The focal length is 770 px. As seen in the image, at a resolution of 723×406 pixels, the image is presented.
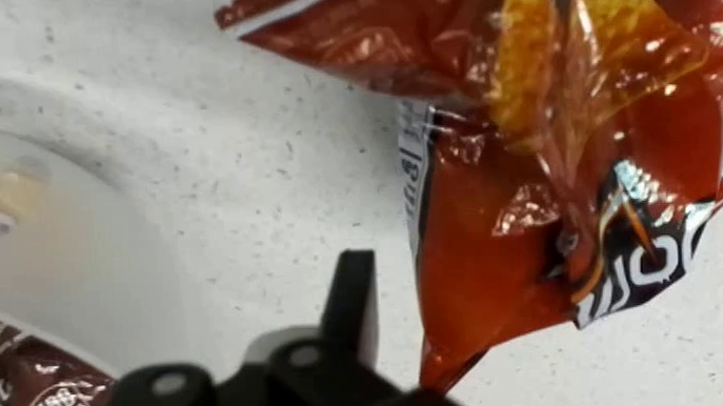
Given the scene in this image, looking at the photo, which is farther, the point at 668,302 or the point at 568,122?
the point at 668,302

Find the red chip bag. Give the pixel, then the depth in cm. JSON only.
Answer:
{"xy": [600, 65], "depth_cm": 15.8}

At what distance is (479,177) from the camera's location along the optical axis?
18.1cm

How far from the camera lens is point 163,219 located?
0.923 feet

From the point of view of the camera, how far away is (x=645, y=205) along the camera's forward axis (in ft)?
0.592

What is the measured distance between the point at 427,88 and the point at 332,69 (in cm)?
1.9

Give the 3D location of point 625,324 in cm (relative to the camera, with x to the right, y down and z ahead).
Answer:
(10.7, 5.0, 30.4)

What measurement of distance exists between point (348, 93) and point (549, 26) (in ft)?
0.316

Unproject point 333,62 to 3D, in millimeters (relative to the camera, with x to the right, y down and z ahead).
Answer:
(-5, -27, 150)

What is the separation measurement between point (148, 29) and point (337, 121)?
0.060 metres

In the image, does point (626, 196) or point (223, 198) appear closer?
point (626, 196)

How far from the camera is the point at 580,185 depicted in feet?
0.540

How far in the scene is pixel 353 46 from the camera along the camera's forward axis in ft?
0.489

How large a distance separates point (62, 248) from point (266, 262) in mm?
101

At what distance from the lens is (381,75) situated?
15.2 cm

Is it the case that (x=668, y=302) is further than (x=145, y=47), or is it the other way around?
(x=668, y=302)

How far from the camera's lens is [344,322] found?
12.8cm

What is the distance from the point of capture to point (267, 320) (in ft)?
1.051
